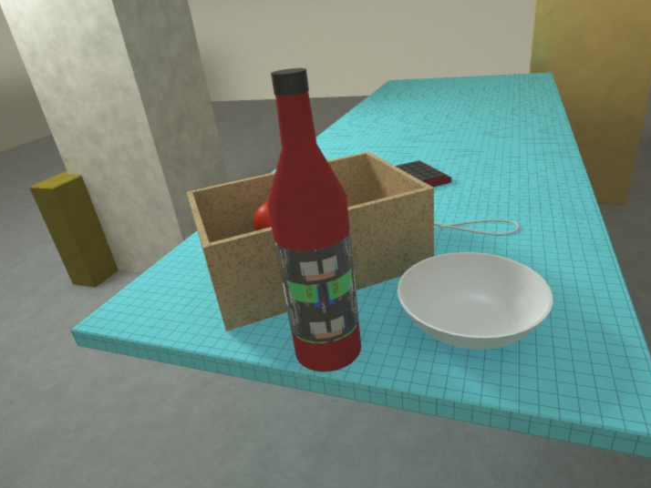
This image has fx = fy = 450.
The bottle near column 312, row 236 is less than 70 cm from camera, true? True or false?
True
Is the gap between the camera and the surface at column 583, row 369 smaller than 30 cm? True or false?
False
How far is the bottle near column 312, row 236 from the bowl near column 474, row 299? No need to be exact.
26 cm
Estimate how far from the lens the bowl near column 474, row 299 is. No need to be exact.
56 cm
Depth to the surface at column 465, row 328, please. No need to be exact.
52 cm
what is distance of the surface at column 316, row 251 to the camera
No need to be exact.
42 cm
